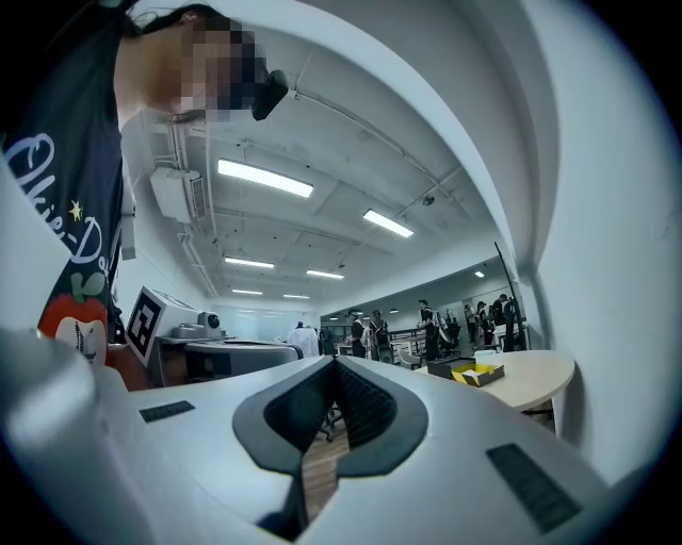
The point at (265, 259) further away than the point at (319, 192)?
yes
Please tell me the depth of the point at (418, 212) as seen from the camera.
9.6 ft
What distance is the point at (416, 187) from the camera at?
8.0 ft
